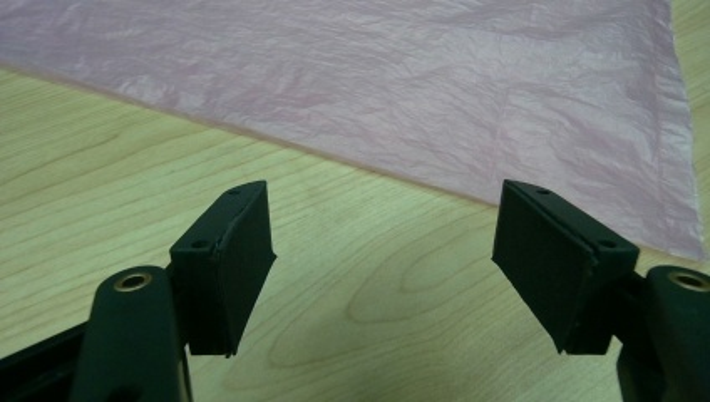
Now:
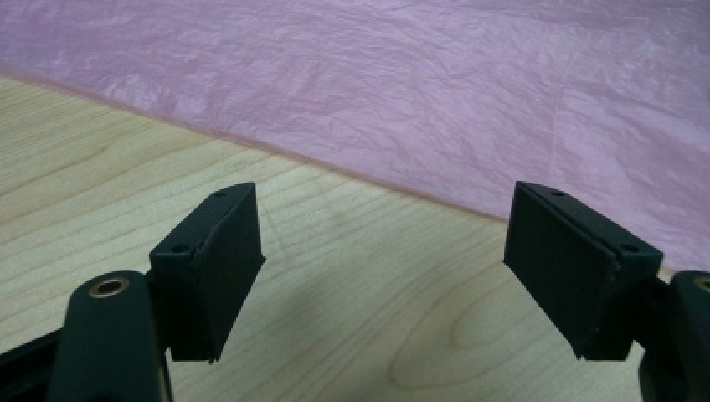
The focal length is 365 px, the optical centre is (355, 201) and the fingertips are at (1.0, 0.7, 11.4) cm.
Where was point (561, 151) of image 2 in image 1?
[504, 138]
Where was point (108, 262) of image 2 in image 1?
[116, 224]
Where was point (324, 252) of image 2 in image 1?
[297, 217]
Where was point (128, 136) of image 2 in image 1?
[136, 125]
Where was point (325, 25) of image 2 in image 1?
[309, 36]
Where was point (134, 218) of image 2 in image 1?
[140, 190]
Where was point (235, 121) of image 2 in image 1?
[228, 113]
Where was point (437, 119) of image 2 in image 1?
[400, 112]
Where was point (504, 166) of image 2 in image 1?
[455, 150]
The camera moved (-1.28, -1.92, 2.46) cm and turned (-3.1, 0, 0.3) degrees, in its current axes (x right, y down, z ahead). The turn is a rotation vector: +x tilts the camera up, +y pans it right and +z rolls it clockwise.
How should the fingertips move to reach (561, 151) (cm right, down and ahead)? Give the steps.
Match in image 1: (504, 138)
Lens distortion: small
With the camera's turn undone = (504, 138) rotated by (3.1, 0, -0.3) degrees = (505, 117)
Parallax in x = 505 − 561 = -56 px
Pixels from centre = 505 − 355 = 150 px
Depth = (focal length × move right − pixels from centre × move ahead) ÷ parallax = (365 × (-1.28) − 150 × 2.46) ÷ (-56) = (-467.2 − 369) ÷ (-56) = -836.2 ÷ (-56) = 14.9 cm
Right of the camera = (x − centre x) × depth ÷ focal length = (561 − 355) × 14.9 ÷ 365 = 8.4 cm
Down from the camera = (y − centre y) × depth ÷ focal length = (151 − 201) × 14.9 ÷ 365 = -2.0 cm
From the fingertips = (right, down, depth) − fingertips = (8.4, -2.0, 14.9) − (1.0, 0.7, 11.4) = (7.4, -2.7, 3.5) cm
Between the fingers? no
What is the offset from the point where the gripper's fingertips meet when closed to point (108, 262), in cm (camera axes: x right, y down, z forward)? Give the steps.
Match in image 1: (116, 224)
Lens distortion: small
With the camera's turn undone = (116, 224) rotated by (3.1, 0, -0.3) degrees = (117, 205)
Parallax in y = 205 − 262 = -57 px
Pixels from centre = 205 − 201 = 4 px
Depth = (focal length × move down − pixels from centre × move ahead) ÷ parallax = (365 × (-1.92) − 4 × 2.46) ÷ (-57) = (-700.8 − 9.84) ÷ (-57) = -710.64 ÷ (-57) = 12.5 cm
Right of the camera = (x − centre x) × depth ÷ focal length = (108 − 355) × 12.5 ÷ 365 = -8.5 cm
Down from the camera = (y − centre y) × depth ÷ focal length = (262 − 201) × 12.5 ÷ 365 = 2.1 cm
From the fingertips = (right, down, depth) − fingertips = (-8.5, 2.1, 12.5) − (1.0, 0.7, 11.4) = (-9.5, 1.4, 1.1) cm
Between the fingers? no
